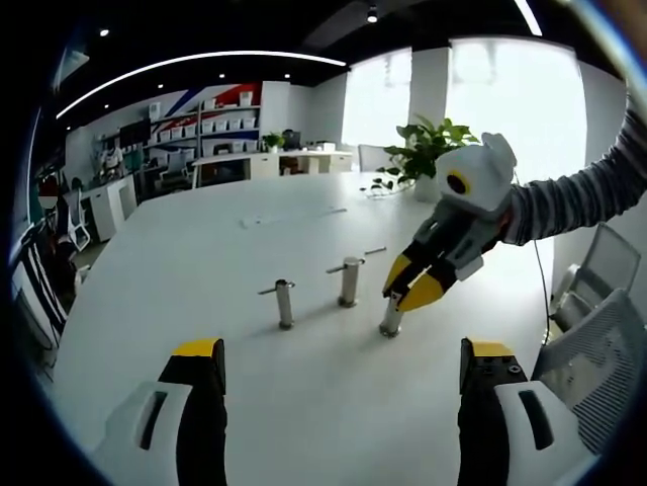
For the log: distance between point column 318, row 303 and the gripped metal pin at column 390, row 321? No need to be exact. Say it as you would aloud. ten centimetres
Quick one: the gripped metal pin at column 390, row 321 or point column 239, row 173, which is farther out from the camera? point column 239, row 173
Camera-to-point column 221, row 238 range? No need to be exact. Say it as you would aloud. forty-two centimetres
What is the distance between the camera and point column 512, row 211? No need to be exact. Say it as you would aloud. eighteen centimetres
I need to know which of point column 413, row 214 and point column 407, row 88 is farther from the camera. point column 407, row 88
